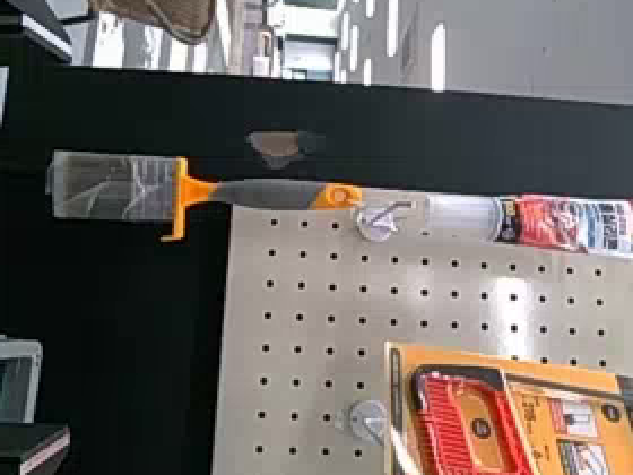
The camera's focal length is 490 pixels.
What's the distance between the pegboard at 337,315 and the spot at 204,75? I need it in centimeters.
=> about 29.8 centimetres
Which one is deeper in the image, the spot at 118,48 or the pegboard at 337,315?
=> the spot at 118,48
Distance from camera: which is greater, the spot at 552,73 or the spot at 405,324?
=> the spot at 552,73
Tell me the distance from the camera to the spot at 204,75. I need it in centimeters.
=> about 53.4 centimetres
Range to the spot at 570,417? I need it in centimeters.
=> about 37.0 centimetres
Tell me which of the spot at 193,415 and the spot at 525,82 is more distant from the lens.
=> the spot at 525,82
Estimate the distance that separates the spot at 570,417 and the spot at 193,415. I need it in centimeters.
=> about 32.1 centimetres
